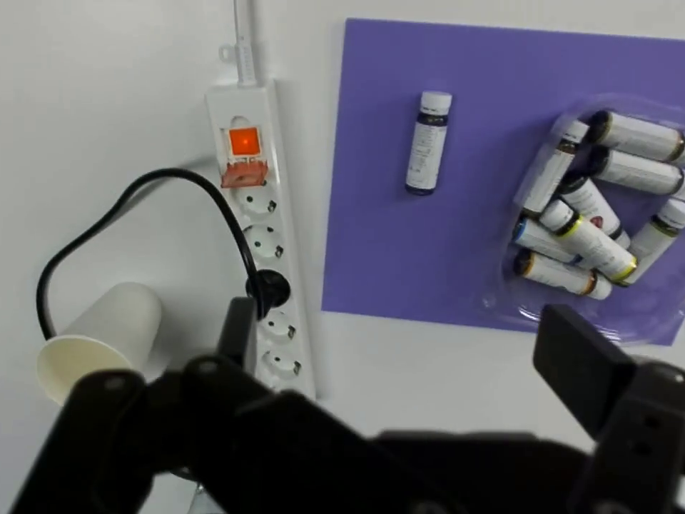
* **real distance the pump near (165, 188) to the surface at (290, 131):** no pump visible
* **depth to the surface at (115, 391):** 10.1 cm
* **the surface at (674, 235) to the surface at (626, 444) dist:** 40.6 cm
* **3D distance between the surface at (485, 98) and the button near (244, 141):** 18.9 cm
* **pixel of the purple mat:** (384, 249)
